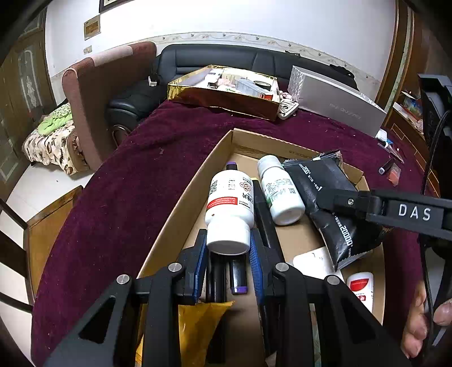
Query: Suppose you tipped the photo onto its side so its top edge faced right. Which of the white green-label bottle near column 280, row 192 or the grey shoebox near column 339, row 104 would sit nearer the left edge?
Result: the white green-label bottle
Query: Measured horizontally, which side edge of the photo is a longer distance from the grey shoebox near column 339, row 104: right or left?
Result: left
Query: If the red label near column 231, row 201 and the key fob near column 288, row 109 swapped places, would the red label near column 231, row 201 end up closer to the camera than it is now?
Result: no
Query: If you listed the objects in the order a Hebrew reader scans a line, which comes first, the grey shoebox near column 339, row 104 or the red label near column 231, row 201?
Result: the grey shoebox
